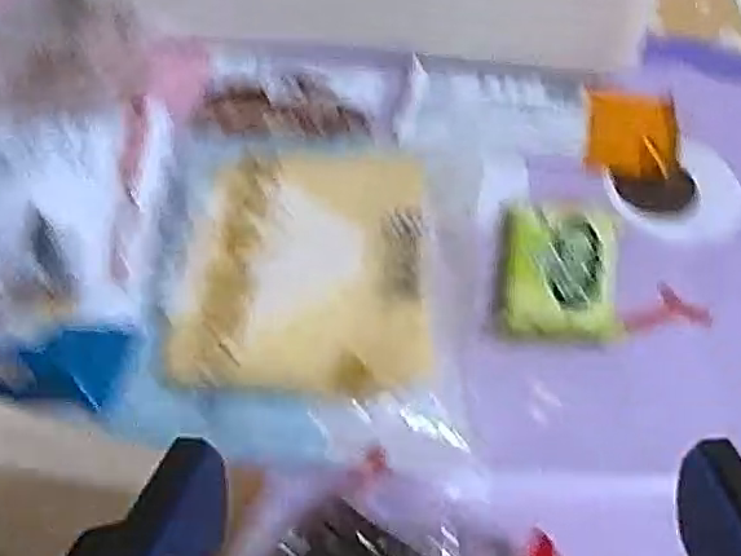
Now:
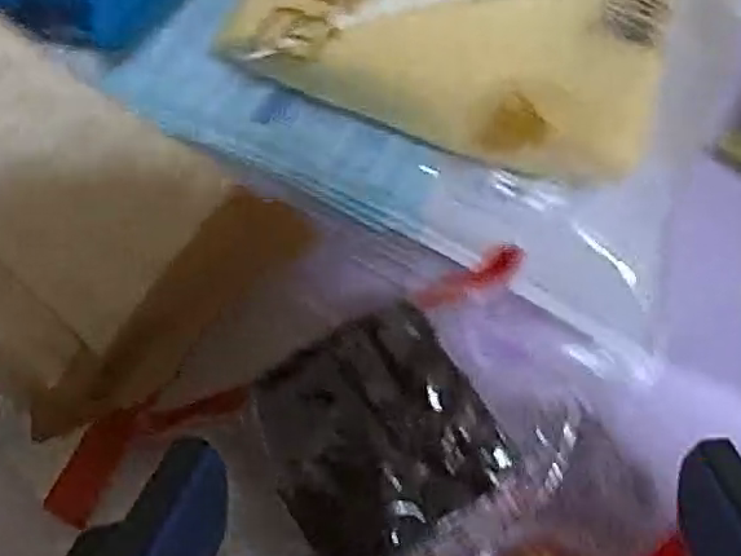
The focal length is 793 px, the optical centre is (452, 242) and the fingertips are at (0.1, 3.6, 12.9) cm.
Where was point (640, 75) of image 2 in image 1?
[417, 313]
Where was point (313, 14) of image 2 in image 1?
[214, 344]
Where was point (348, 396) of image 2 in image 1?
out of view
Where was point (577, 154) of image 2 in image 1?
[394, 378]
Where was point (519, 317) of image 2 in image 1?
[396, 482]
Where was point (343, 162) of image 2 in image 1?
[264, 425]
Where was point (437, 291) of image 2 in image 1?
[346, 483]
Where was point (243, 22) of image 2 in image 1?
[173, 362]
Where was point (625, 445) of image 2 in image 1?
[484, 531]
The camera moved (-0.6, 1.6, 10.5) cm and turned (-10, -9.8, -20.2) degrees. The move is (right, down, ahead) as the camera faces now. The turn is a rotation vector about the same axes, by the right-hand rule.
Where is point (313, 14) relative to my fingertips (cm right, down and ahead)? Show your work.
Same point in image 1: (214, 344)
Lens distortion: too large to triangulate
Estimated depth: about 15.7 cm
Right of the camera: about -2.9 cm
Down from the camera: about -4.7 cm
From the fingertips = (right, down, depth) - fingertips = (-2.9, -4.7, 15.7) - (0.1, 3.6, 12.9) = (-3.0, -8.3, 2.8) cm
Is that point where the fingertips would close? no
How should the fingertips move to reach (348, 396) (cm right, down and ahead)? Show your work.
Same point in image 1: out of view, so can't triangulate
Estimated depth: about 12.9 cm
Right of the camera = (x - centre x) * depth / focal length = (348 - 452) * 12.9 / 793 = -1.7 cm
Down from the camera = (y - centre y) * depth / focal length = (396 - 242) * 12.9 / 793 = 2.5 cm
From the fingertips = (right, down, depth) - fingertips = (-1.7, 2.5, 12.9) - (0.1, 3.6, 12.9) = (-1.8, -1.1, 0.0) cm
Is that point where the fingertips would close? maybe
